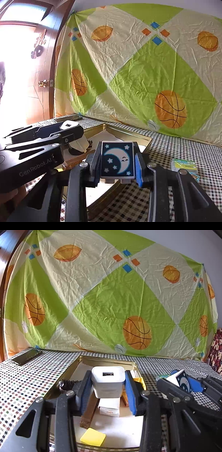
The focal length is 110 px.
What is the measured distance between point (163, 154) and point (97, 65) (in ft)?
1.683

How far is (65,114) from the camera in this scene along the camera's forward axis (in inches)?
28.67

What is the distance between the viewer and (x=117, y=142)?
9.9cm

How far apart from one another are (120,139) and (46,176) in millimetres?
329

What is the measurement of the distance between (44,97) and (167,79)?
0.866 metres

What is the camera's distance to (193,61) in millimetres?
305

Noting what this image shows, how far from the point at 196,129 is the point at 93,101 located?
540 mm

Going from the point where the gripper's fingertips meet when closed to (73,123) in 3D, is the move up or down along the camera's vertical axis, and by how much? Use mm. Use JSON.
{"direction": "up", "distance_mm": 26}

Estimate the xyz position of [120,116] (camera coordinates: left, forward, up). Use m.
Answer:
(-0.051, 0.531, -0.027)

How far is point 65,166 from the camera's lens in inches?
7.17

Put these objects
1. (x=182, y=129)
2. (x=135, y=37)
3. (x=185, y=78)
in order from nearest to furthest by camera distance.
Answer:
(x=185, y=78) < (x=182, y=129) < (x=135, y=37)

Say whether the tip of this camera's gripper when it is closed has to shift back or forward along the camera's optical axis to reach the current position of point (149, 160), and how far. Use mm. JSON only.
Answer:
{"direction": "back", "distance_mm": 45}

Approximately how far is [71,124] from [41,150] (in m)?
0.083

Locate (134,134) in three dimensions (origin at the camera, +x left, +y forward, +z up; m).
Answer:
(-0.080, 0.338, -0.079)

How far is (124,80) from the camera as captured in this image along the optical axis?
1.515 feet

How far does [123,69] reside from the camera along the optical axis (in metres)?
0.456

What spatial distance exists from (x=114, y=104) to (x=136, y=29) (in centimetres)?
41.3

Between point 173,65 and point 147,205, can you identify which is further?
point 173,65

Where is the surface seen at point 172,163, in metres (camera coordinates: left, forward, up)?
(-0.161, 0.215, -0.135)

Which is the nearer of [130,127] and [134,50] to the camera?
[134,50]

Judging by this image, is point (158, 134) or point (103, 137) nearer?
point (103, 137)

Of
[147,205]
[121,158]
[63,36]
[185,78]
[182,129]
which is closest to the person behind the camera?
[121,158]

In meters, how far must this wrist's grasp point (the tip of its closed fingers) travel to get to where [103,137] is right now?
0.248

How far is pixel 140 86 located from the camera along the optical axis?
0.437 metres

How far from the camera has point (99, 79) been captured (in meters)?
0.546

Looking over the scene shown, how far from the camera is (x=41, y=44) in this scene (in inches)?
28.12

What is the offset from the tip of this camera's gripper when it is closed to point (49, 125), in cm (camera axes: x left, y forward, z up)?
(10.7, 1.9, 2.3)
